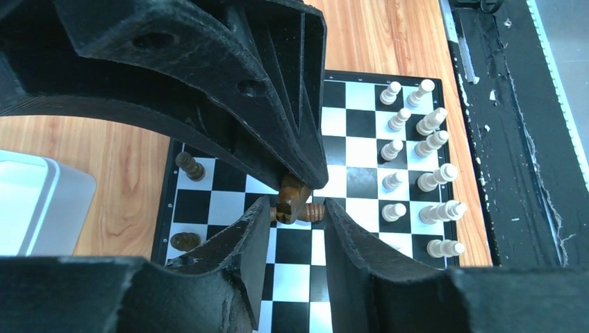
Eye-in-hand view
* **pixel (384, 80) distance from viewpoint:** 0.329 meters
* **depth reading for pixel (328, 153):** 0.301 meters
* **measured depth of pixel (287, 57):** 0.117 meters
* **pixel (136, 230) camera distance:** 0.284 meters
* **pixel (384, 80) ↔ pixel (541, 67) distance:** 0.210 meters
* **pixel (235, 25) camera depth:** 0.076 meters
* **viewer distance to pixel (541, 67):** 0.366 meters
